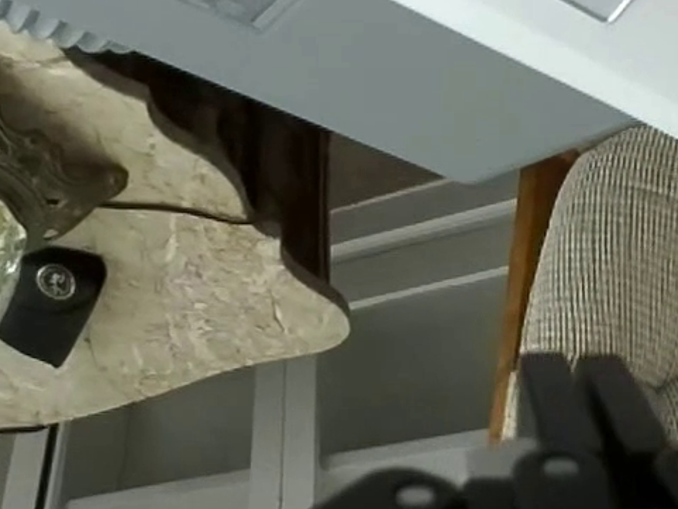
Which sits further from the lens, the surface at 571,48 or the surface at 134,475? Depth comparison of the surface at 134,475 and the surface at 571,48: the farther is the surface at 134,475.
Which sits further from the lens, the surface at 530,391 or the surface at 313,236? Depth comparison of the surface at 313,236 and the surface at 530,391: the farther is the surface at 313,236.
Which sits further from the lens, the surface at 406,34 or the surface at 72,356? Depth comparison of the surface at 72,356 and the surface at 406,34: the farther is the surface at 72,356.
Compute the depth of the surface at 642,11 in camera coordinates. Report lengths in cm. The image puts the surface at 642,11 at a depth of 33.8 cm.
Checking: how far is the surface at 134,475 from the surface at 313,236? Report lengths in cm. Measured in 3D, the distance from the surface at 134,475 to the surface at 313,236 is 94.0 cm.
